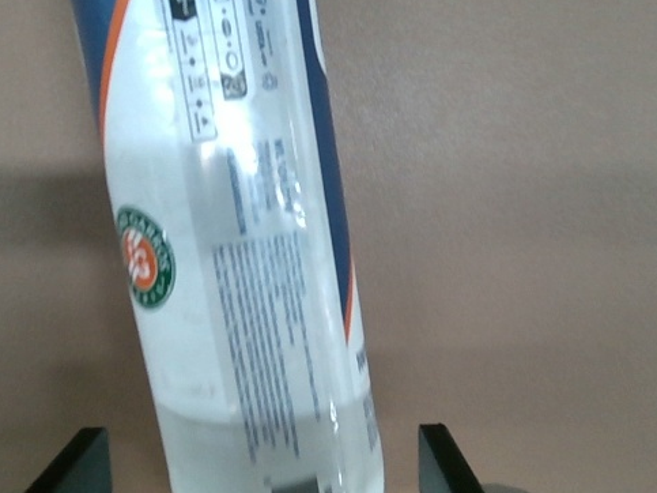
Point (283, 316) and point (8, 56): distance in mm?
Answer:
about 147 mm
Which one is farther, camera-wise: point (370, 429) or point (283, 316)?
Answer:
point (370, 429)
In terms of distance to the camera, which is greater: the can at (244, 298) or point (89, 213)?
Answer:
point (89, 213)
